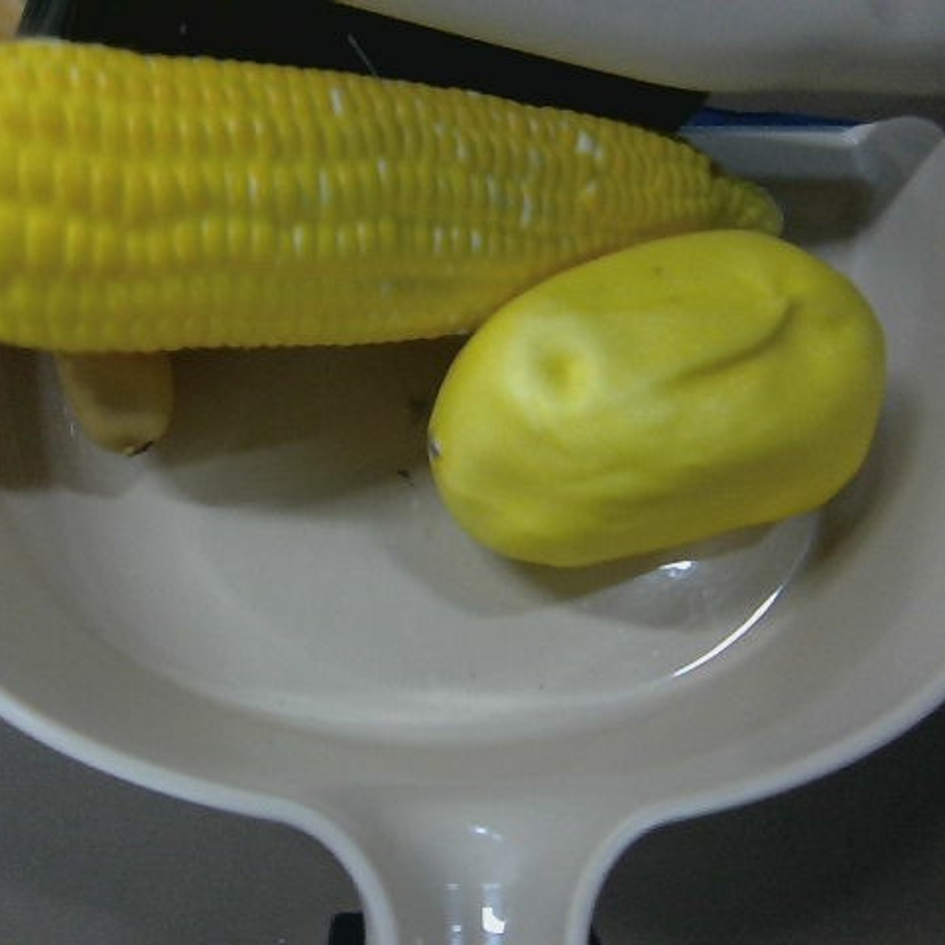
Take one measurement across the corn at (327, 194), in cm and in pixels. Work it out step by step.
Actual size ≈ 4.7 cm
Edges: (311, 342), (341, 74)
Size in the image = √((341 - 311)² + (342 - 74)²) = 270 px
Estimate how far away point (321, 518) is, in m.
0.212
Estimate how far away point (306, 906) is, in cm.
21.4
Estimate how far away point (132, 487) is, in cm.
21.2
